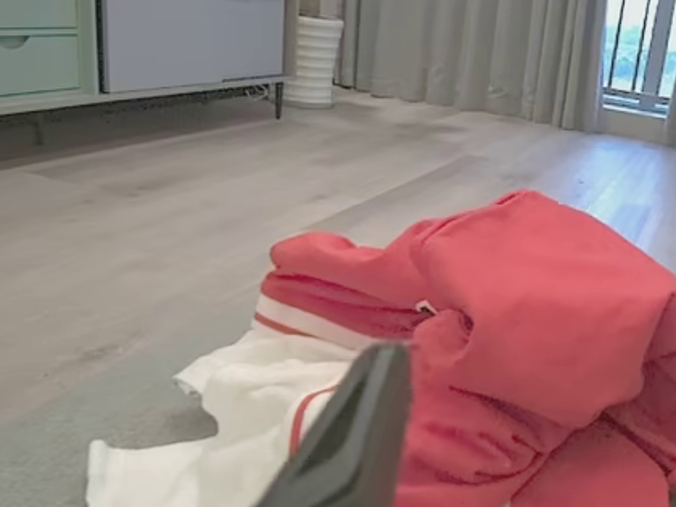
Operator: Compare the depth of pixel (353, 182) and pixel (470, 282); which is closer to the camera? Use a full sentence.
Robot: When pixel (353, 182) and pixel (470, 282) are compared by distance to the camera, the closer is pixel (470, 282).
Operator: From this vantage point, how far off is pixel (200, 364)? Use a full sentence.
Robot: The distance between the lens and pixel (200, 364) is 38 cm.
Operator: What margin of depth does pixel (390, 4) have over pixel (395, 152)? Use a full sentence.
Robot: The difference in camera distance, pixel (390, 4) minus pixel (395, 152), is 114 cm.
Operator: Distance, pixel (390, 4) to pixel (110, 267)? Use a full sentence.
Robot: The estimated distance from pixel (110, 267) to pixel (390, 4) is 269 cm.
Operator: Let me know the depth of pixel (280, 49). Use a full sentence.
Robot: In this image, the depth of pixel (280, 49) is roughly 303 cm.
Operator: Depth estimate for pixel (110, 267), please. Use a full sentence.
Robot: From the viewpoint of this photo, pixel (110, 267) is 159 cm away.
